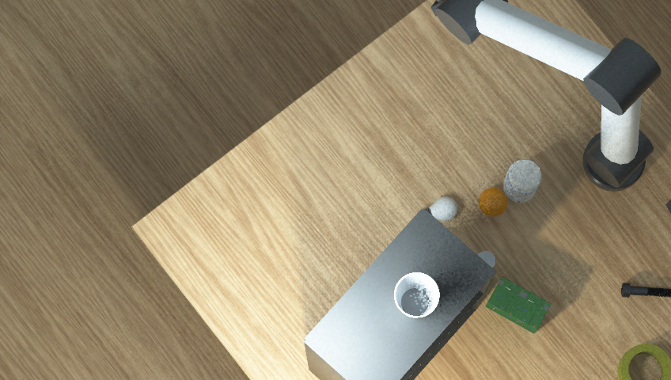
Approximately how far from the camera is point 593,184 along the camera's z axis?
13.918 ft

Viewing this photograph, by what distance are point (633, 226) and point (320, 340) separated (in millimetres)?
893

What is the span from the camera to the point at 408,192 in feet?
13.926

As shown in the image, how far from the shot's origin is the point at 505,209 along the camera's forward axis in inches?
165.44

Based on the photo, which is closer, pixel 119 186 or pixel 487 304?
pixel 487 304

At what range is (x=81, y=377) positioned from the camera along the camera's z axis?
4.963 meters

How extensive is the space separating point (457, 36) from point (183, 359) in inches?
55.29

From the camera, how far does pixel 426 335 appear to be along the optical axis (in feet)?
12.019

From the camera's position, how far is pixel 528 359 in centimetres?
417.7

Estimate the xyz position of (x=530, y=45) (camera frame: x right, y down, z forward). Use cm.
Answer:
(37.4, -27.7, 380.7)

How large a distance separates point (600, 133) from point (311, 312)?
723 mm

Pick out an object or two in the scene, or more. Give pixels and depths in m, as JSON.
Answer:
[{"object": "jar", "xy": [522, 180], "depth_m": 4.111}, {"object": "box", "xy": [518, 305], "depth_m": 4.128}]

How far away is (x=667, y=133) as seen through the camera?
13.998 feet

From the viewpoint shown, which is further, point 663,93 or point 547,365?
point 663,93

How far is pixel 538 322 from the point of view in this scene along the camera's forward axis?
13.521 feet

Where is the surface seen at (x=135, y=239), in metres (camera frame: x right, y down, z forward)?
(-0.506, 0.125, 5.028)

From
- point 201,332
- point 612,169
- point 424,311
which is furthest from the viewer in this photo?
point 201,332

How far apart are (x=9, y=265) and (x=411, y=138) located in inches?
50.20
